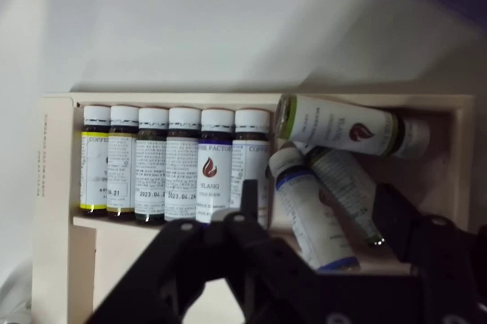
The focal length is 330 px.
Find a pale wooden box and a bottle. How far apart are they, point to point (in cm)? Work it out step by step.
Pale wooden box: at (82, 259), depth ≈ 24.8 cm
Bottle: at (154, 116), depth ≈ 21.7 cm
Difference across the image ≈ 12.1 cm
Depth difference = 24.8 − 21.7 = 3.1 cm
Distance = √(difference across the image² + depth difference²) = √(12.1² + 3.1²) = 12.5 cm
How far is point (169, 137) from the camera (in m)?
0.210
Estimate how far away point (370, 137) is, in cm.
16.6
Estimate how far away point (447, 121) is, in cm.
17.2
